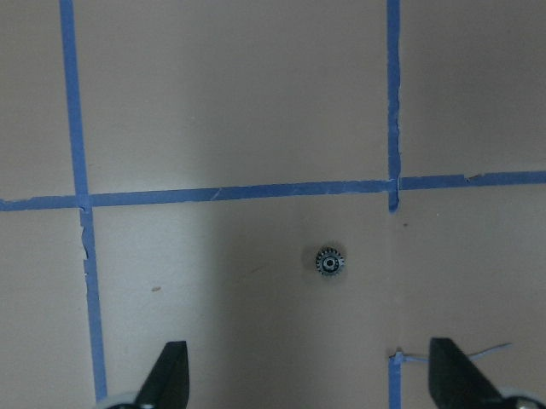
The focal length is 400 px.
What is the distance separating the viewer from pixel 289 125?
0.305 meters

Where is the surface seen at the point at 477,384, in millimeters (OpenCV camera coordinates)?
(57, 51, 112)

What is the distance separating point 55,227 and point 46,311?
7.0 cm

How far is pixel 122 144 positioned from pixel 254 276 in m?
0.146

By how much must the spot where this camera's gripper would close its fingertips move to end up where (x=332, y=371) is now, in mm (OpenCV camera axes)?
(34, 78, 165)

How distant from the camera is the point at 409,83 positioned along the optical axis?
0.993 ft

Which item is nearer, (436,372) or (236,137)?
(436,372)

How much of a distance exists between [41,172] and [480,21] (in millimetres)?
357

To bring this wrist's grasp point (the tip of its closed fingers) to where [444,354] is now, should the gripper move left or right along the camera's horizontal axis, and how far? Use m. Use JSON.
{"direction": "right", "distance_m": 0.044}

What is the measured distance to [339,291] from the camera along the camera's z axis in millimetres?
319

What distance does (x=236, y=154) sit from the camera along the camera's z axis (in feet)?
1.008

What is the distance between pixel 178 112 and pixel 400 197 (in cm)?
18.5

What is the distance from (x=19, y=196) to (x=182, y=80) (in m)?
0.157

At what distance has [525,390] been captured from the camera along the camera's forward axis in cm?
32.8

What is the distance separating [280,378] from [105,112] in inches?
9.99

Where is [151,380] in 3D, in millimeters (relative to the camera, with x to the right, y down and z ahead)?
(-37, 52, 117)

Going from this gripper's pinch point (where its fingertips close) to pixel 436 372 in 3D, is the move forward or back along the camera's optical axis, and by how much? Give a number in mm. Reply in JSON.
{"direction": "back", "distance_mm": 21}

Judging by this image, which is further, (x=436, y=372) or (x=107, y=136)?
(x=107, y=136)

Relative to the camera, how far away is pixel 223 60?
0.300 m

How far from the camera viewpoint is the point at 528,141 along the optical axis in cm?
30.8

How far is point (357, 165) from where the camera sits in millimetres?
309

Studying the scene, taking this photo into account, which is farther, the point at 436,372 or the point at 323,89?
the point at 323,89

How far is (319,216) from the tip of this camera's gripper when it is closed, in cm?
16.1

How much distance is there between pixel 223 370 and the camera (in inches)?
12.78

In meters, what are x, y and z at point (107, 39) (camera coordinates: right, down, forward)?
(-0.126, -0.126, 0.298)
